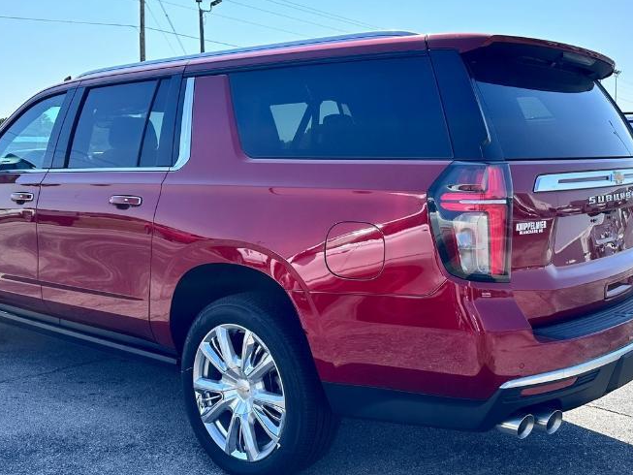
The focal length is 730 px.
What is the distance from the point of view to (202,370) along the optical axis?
3391 mm

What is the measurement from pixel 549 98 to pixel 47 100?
3.06 m

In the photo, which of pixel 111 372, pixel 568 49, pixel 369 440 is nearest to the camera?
pixel 568 49

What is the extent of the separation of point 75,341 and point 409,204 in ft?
7.92

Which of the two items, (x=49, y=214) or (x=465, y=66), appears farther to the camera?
(x=49, y=214)

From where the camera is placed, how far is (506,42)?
2809mm

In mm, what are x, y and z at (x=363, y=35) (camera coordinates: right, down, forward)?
(201, -858, 3103)

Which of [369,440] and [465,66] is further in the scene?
[369,440]

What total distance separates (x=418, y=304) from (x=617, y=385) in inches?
39.4

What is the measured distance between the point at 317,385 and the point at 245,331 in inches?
15.9

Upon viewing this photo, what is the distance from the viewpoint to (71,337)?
4.17 meters

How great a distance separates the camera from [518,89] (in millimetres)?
2904

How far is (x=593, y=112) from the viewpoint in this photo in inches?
130

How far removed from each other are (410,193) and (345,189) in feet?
0.95

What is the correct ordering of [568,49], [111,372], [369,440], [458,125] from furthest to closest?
[111,372] → [369,440] → [568,49] → [458,125]

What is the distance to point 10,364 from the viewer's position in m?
5.08

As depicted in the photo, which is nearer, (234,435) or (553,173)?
(553,173)

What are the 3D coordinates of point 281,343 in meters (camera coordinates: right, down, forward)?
(-0.14, 0.43, 2.99)

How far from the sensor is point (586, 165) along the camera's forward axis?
296cm

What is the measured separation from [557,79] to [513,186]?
0.89 metres

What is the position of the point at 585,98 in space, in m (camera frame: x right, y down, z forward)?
(1.22, -0.63, 3.33)

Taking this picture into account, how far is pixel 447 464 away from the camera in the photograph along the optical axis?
3.42 meters

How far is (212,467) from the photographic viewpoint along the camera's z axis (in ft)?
11.1
